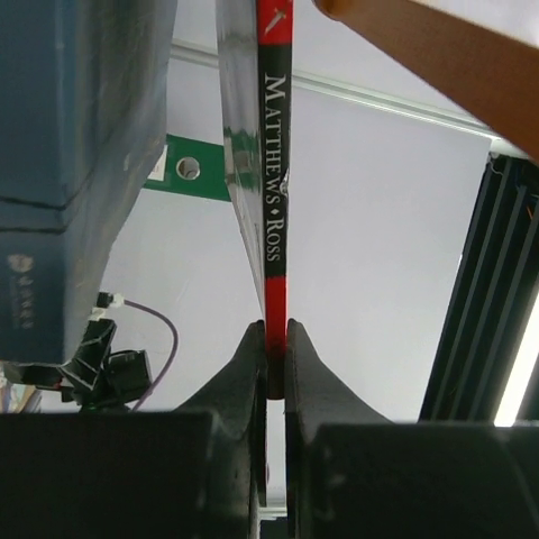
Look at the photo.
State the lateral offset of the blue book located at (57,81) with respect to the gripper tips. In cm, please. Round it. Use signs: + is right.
-3
